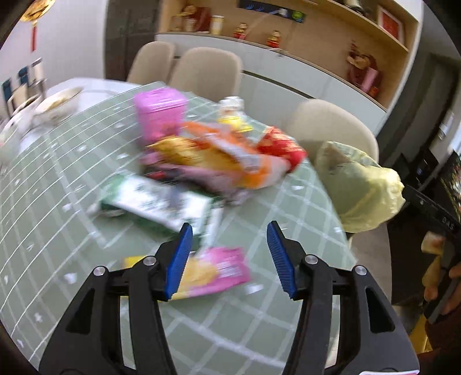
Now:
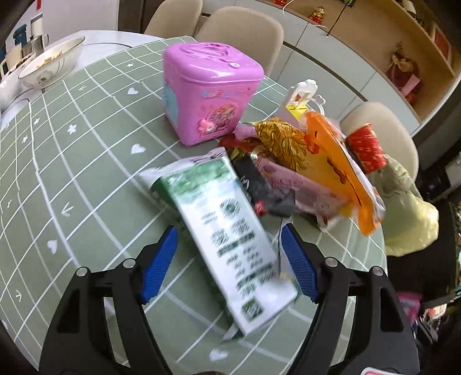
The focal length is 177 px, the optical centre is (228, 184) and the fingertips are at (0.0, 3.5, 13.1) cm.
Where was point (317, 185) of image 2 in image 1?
[206, 171]
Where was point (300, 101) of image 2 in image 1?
[230, 114]
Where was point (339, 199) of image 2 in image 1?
[229, 175]
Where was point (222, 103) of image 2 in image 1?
[161, 124]
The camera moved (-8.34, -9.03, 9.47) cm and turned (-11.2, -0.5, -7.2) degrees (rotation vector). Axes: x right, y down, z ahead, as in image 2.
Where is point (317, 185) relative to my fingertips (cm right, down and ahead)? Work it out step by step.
Same point in image 1: (206, 171)
Lens distortion: too large to triangulate
Estimated depth: about 15.6 cm
Right of the camera: about 8.6 cm
Down from the camera: about 0.2 cm
Offset = (right, down, depth) - fingertips = (8.6, 0.2, 15.6) - (0.0, 3.5, 13.1) = (8.6, -3.3, 2.5) cm
Is that point where the fingertips would close? no
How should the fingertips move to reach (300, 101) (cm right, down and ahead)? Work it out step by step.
Same point in image 1: (230, 114)
Lens distortion: too large to triangulate
Estimated depth: about 22.5 cm
Right of the camera: about 10.5 cm
Down from the camera: about -12.1 cm
Offset = (right, down, depth) - fingertips = (10.5, -12.1, 22.5) - (0.0, 3.5, 13.1) = (10.5, -15.6, 9.4) cm
Is that point where the fingertips would close? no
